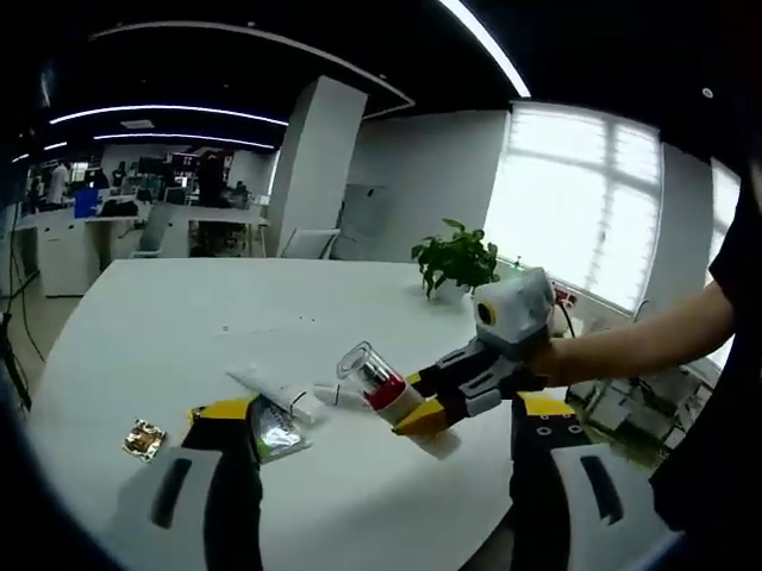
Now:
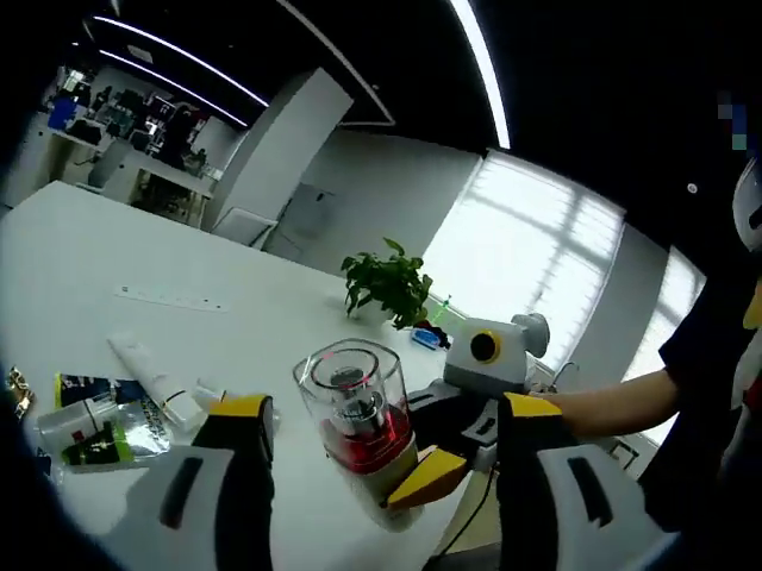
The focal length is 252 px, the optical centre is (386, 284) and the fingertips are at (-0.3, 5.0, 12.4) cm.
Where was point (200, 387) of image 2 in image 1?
[318, 386]
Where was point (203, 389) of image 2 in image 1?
[320, 387]
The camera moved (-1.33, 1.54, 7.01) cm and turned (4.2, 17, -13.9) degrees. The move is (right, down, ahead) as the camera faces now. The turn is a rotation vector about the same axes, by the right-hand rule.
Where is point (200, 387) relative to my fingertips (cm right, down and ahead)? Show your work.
Match in image 1: (318, 386)
Lens distortion: too large to triangulate
Estimated depth ≈ 23.2 cm
Right of the camera ≈ -23.3 cm
Down from the camera ≈ 12.9 cm
Offset = (right, down, depth) − fingertips = (-23.3, 12.9, 23.2) − (-0.3, 5.0, 12.4) = (-23.0, 7.9, 10.8) cm
Is that point where the fingertips would close? no
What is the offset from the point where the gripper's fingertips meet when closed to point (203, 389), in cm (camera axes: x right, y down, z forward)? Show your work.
Match in image 1: (320, 387)
Lens distortion: too large to triangulate
Estimated depth ≈ 23.2 cm
Right of the camera ≈ -23.0 cm
Down from the camera ≈ 13.2 cm
Offset = (right, down, depth) − fingertips = (-23.0, 13.2, 23.2) − (-0.3, 5.0, 12.4) = (-22.7, 8.2, 10.8) cm
Is that point where the fingertips would close? no
